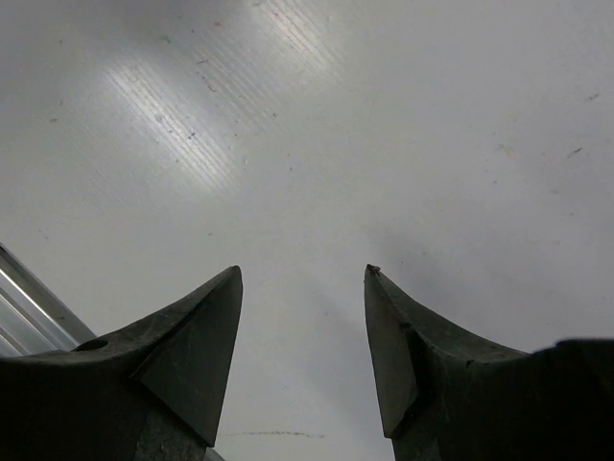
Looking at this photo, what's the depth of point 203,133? I'd estimate 0.276 meters.
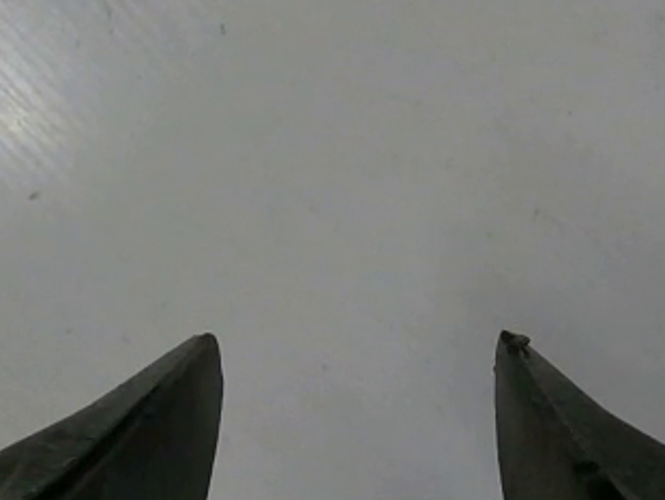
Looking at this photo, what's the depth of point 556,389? I'd estimate 0.114 meters.
